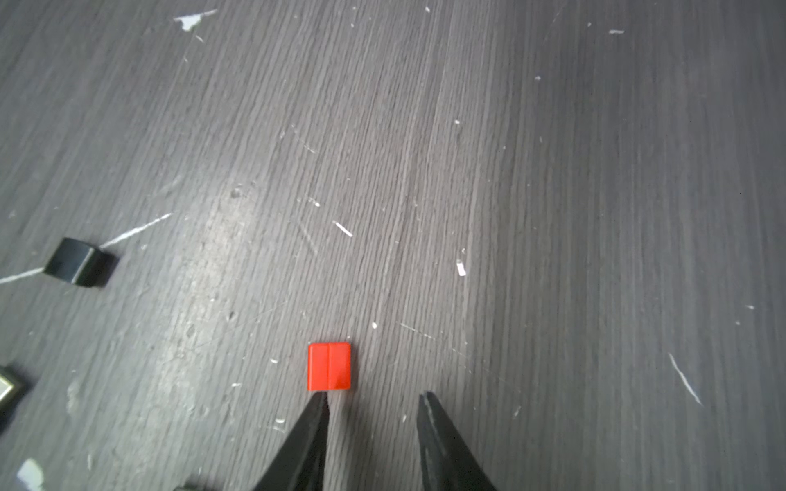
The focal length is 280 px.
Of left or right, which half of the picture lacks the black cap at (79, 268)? Right.
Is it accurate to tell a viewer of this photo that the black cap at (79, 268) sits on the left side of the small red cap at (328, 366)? Yes.
